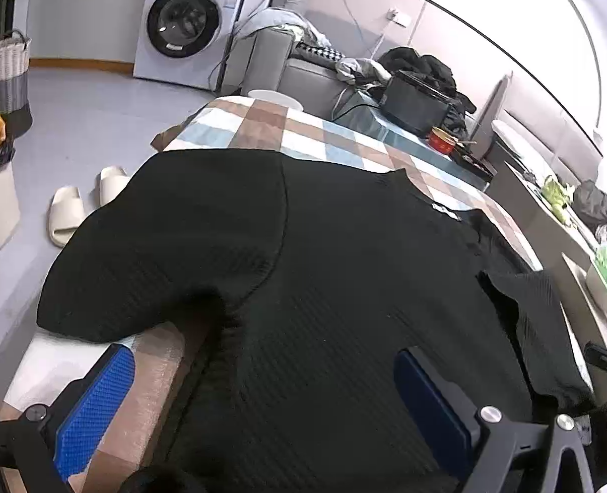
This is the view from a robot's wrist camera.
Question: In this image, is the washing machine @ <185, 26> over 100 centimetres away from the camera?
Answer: yep

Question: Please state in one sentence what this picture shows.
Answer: The picture shows a black garment laid out on a checked cloth in a furnished room, with blue-padded robotic grippers in the foreground.

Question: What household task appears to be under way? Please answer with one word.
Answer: Folding

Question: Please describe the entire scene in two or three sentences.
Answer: A black long-sleeved garment is spread over a surface covered with a checked cloth in brown, white and blue, with two gripper ends with blue pads visible near the bottom of the view. Behind it are a grey sofa, assorted household items and a front-loading washing machine. A pair of pale slippers rests on the grey floor to the left.

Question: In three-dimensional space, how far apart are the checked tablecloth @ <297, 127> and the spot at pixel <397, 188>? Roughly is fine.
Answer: Looks like 21 centimetres.

